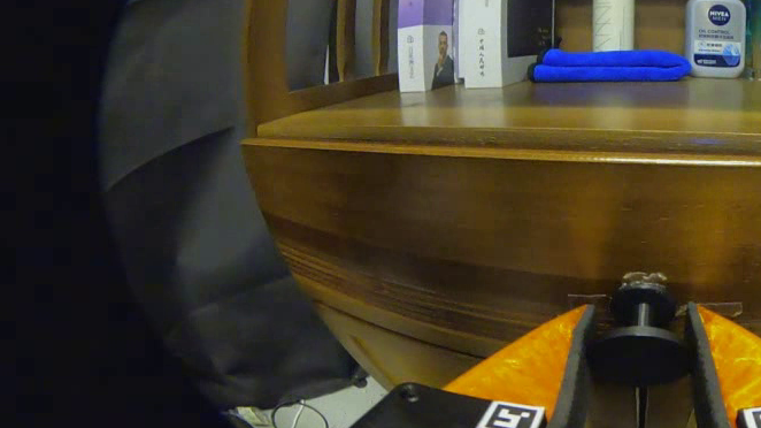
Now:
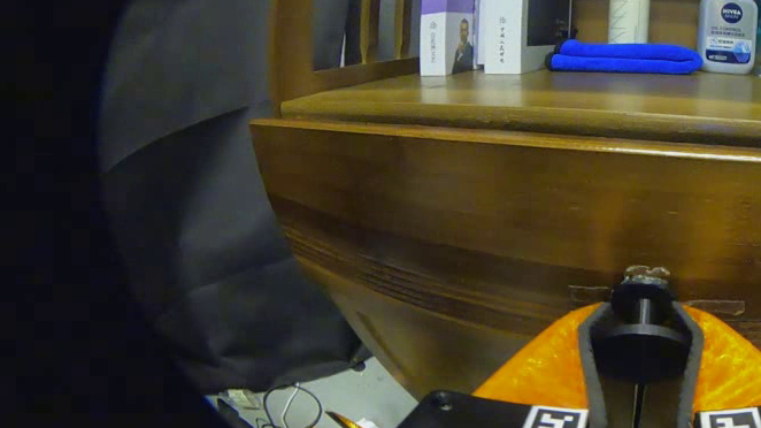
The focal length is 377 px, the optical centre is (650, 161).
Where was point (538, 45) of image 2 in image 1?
[520, 56]
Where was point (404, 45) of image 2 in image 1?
[382, 60]
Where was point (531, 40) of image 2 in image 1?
[512, 51]
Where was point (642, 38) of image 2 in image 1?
[627, 44]
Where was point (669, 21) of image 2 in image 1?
[655, 25]
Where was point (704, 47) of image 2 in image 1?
[692, 52]
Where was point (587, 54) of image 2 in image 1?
[572, 64]
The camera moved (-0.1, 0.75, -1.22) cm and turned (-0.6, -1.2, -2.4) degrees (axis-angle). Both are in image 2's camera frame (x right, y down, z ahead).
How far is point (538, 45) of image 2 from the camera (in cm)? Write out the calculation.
Same point in image 1: (520, 56)
Lens distortion: too large to triangulate
Depth by eye ~ 32.3 cm
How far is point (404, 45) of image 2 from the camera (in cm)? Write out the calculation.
Same point in image 1: (382, 60)
Lens distortion: too large to triangulate
Depth by eye ~ 29.4 cm
